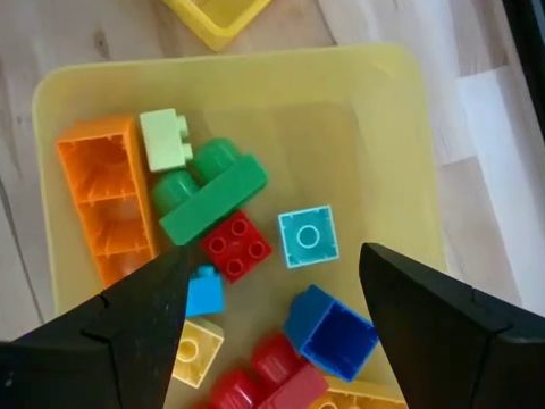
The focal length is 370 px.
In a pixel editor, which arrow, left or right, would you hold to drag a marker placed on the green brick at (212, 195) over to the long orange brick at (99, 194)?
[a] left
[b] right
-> [a]
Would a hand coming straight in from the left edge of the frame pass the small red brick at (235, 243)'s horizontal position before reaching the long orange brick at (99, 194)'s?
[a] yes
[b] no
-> [b]
